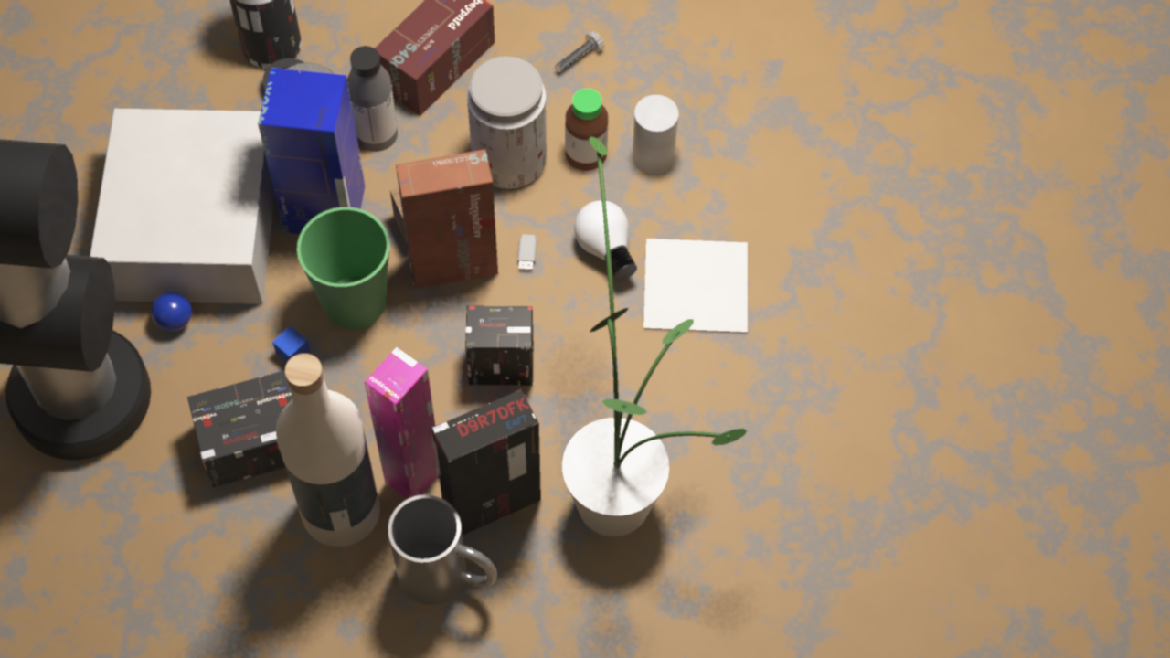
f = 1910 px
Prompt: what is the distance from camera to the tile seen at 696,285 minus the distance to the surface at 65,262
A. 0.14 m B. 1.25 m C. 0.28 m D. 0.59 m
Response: C.

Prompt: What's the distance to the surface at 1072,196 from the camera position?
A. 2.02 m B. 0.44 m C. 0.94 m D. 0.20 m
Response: A.

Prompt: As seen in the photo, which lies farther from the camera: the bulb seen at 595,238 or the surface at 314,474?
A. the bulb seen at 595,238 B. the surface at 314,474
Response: A.

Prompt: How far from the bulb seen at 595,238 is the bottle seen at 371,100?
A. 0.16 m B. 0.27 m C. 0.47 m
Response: B.

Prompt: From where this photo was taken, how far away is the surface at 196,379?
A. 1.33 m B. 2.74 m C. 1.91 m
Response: C.

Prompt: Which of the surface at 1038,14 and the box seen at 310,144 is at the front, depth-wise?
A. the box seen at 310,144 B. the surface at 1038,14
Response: A.

